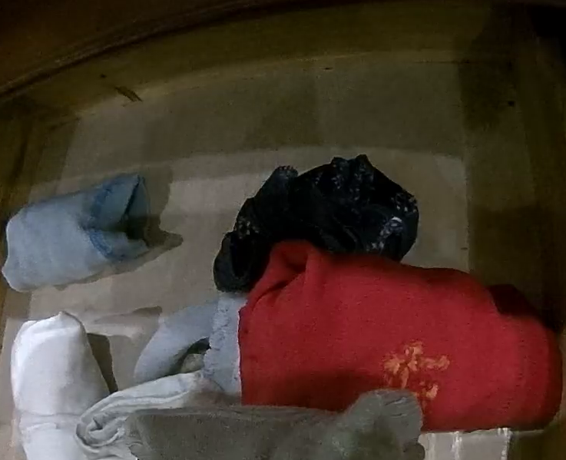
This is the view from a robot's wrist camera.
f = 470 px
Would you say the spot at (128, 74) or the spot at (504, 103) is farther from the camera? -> spot at (128, 74)
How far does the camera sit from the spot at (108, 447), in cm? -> 16.8
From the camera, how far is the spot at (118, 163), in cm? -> 30.9
